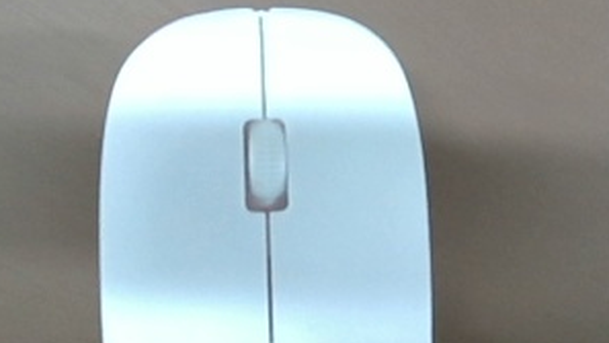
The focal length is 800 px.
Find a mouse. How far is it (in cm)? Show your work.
Location: (265, 249)
Edges: (102, 303), (430, 292)
Size in the image = √((430 − 102)² + (303 − 292)²) = 328 px
Actual size ≈ 5.4 cm
Depth = focal length × actual size / size in the image = 800 × 5.4 / 328 = 13.2 cm
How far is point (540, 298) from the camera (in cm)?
20.6
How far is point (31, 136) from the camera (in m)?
0.189
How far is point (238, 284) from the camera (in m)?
0.128
